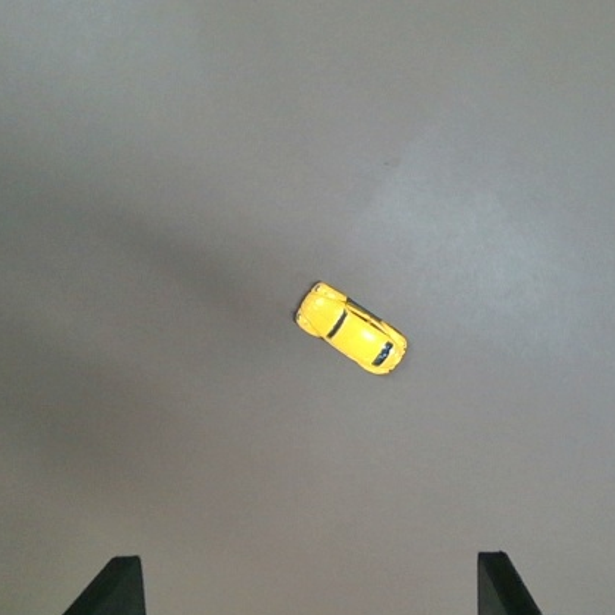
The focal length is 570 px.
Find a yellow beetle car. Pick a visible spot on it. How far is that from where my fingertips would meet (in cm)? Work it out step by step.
Where the fingertips would meet: pixel (312, 561), depth ≈ 16.4 cm
Yellow beetle car: pixel (328, 314), depth ≈ 49.5 cm
Ahead = object depth − fingertip depth = 49.5 − 16.4 = 33.1 cm
Right of the fingertips ≈ -0.8 cm
Down from the fingertips ≈ -9.4 cm
Total distance = √(ahead² + right² + down²) = √(33.1² + (-0.8)² + (-9.4)²) = 34.4 cm
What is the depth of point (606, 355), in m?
0.537
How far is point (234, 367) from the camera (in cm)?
54.5
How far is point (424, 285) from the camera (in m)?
0.527
